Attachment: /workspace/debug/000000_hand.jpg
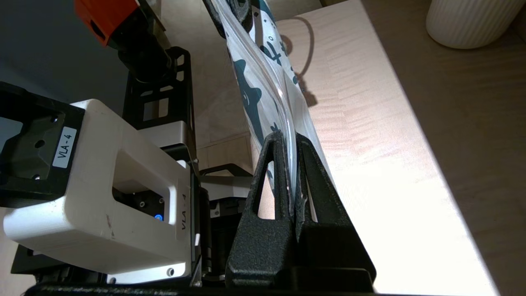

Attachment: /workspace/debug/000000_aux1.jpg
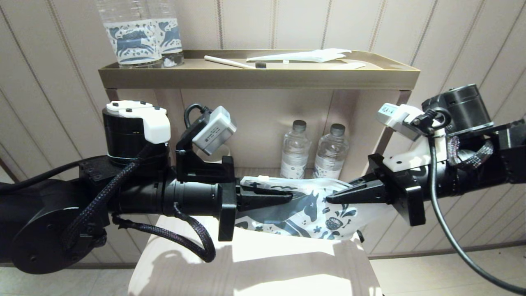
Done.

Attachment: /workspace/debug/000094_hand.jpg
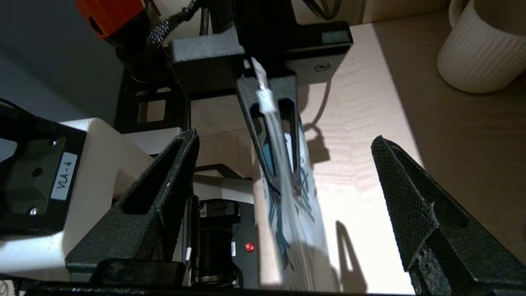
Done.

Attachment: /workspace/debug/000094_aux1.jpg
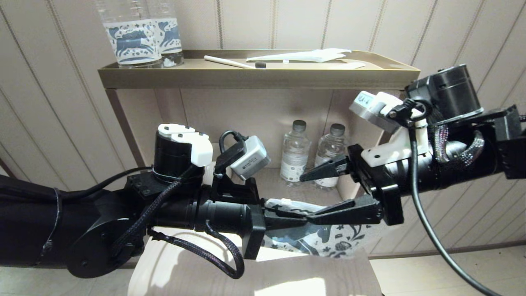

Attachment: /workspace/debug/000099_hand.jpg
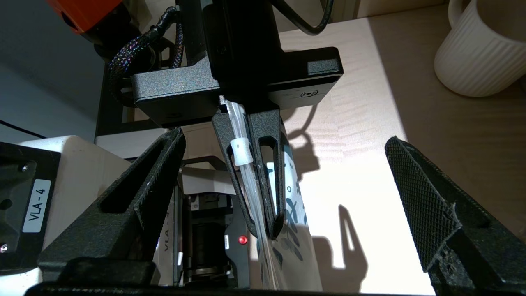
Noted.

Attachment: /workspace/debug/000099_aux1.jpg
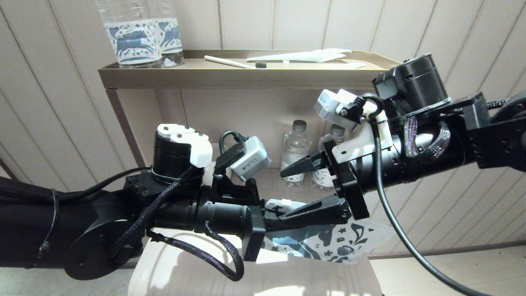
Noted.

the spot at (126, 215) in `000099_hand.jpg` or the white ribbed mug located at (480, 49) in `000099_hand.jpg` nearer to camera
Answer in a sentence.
Out of the spot at (126, 215) in `000099_hand.jpg` and the white ribbed mug located at (480, 49) in `000099_hand.jpg`, closest to the camera is the spot at (126, 215) in `000099_hand.jpg`.

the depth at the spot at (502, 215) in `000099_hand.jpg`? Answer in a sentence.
The spot at (502, 215) in `000099_hand.jpg` has a depth from the camera of 10.9 inches.

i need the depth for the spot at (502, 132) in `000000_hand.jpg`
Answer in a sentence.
The camera is separated from the spot at (502, 132) in `000000_hand.jpg` by 11.1 inches.

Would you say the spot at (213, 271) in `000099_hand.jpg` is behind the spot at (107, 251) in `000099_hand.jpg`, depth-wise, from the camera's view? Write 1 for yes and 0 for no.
1

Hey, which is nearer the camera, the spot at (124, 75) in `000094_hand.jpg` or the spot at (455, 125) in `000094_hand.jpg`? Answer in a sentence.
Of the spot at (124, 75) in `000094_hand.jpg` and the spot at (455, 125) in `000094_hand.jpg`, the camera is closer to the spot at (455, 125) in `000094_hand.jpg`.

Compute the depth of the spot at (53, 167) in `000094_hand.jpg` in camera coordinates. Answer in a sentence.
The distance from the camera to the spot at (53, 167) in `000094_hand.jpg` is 8.4 inches.

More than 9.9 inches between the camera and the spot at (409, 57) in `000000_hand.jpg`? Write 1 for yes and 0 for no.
1

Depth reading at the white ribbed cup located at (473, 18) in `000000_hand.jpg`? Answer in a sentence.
The white ribbed cup located at (473, 18) in `000000_hand.jpg` has a depth from the camera of 11.7 inches.

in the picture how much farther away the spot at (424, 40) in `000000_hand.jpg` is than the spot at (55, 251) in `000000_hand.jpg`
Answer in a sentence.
The range offset of the spot at (424, 40) in `000000_hand.jpg` beyond the spot at (55, 251) in `000000_hand.jpg` is 3.5 inches.

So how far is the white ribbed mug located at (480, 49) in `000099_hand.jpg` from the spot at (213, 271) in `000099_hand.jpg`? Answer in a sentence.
A string stretched from the white ribbed mug located at (480, 49) in `000099_hand.jpg` to the spot at (213, 271) in `000099_hand.jpg` would measure 32.5 inches.

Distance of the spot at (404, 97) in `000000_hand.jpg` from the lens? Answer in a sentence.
The camera depth at the spot at (404, 97) in `000000_hand.jpg` is 12.9 inches.

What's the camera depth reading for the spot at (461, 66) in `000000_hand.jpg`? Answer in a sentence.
The camera sees the spot at (461, 66) in `000000_hand.jpg` at a depth of 12.9 inches.

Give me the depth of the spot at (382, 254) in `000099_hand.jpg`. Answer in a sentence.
The distance from the camera to the spot at (382, 254) in `000099_hand.jpg` is 11.0 inches.

